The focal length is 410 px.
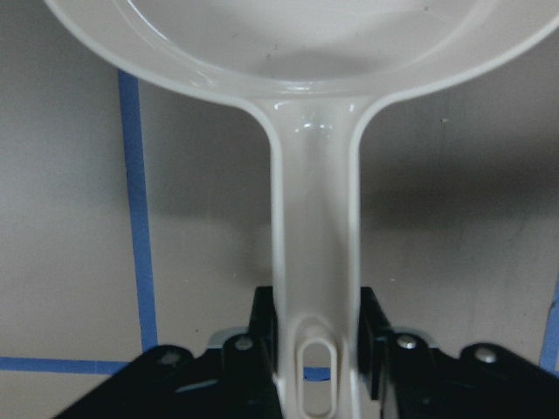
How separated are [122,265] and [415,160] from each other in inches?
6.68

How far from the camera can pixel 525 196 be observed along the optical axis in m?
0.214

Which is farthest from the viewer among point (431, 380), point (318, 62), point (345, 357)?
point (318, 62)

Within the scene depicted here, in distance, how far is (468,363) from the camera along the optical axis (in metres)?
0.103

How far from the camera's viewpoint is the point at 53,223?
224 millimetres

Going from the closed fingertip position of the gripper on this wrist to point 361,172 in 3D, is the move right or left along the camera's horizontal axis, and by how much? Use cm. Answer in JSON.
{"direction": "right", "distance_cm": 2.7}

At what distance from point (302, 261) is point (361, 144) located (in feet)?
0.259

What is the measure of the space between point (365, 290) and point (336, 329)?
0.021 metres

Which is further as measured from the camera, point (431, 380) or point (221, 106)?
point (221, 106)

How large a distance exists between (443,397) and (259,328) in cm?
5.5

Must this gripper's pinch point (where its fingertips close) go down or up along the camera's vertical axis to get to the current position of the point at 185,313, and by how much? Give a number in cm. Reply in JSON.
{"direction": "down", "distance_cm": 2.3}

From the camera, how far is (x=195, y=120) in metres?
0.208

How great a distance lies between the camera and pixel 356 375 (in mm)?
147

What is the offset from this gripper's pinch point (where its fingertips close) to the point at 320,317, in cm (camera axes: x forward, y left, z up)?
(0.1, -0.2, -0.4)

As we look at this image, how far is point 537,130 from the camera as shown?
0.205 meters

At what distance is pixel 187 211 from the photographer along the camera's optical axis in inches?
8.69

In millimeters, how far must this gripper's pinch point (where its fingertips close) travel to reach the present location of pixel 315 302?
2

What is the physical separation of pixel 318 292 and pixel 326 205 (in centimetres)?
3.4

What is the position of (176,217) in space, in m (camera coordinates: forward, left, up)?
(0.222, 0.060, -0.005)

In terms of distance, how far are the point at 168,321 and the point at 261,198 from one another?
3.66 inches

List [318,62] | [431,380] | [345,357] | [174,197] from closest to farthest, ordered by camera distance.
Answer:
[431,380], [345,357], [318,62], [174,197]

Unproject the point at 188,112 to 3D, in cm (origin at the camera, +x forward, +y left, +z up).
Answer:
(20.7, 5.0, 4.9)

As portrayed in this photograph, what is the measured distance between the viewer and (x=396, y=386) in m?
0.088

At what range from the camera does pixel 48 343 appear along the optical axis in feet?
0.802

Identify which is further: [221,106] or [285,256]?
[221,106]

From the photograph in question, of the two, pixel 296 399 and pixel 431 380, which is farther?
pixel 296 399

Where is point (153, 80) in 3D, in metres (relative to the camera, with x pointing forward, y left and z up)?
(0.150, 0.049, 0.047)
